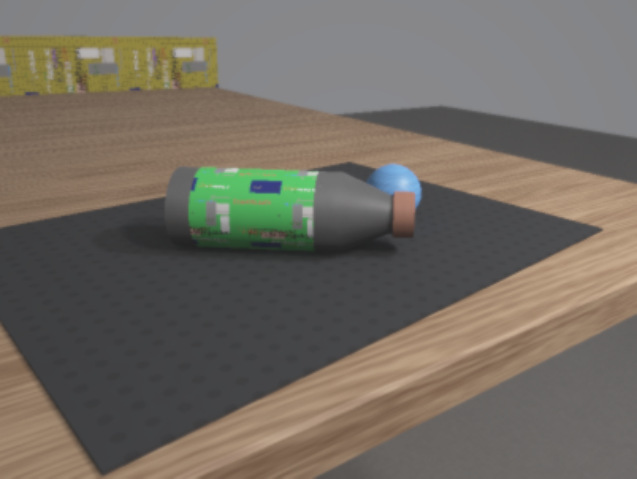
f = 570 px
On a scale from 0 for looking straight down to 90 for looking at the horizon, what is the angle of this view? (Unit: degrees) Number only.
69
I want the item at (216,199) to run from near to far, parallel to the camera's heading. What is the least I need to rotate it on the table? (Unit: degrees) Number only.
83
